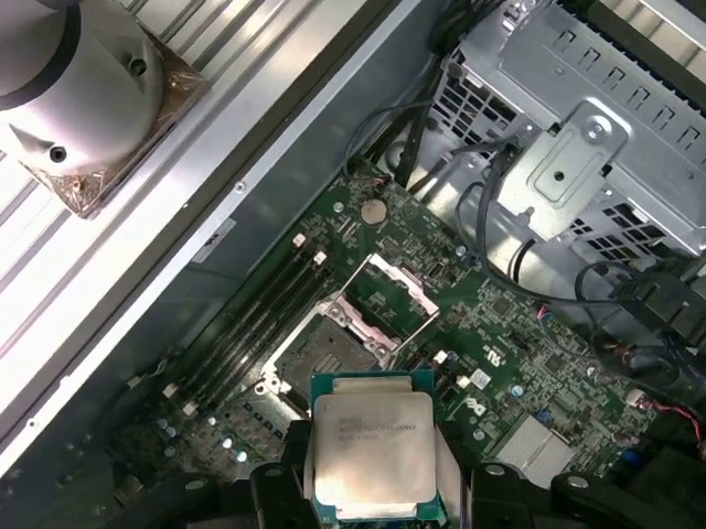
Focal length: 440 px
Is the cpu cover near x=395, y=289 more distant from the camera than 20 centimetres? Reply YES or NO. YES.
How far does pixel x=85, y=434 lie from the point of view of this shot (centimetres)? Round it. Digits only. 28
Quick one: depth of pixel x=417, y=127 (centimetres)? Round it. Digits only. 35
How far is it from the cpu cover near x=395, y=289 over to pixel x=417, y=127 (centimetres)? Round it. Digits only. 13
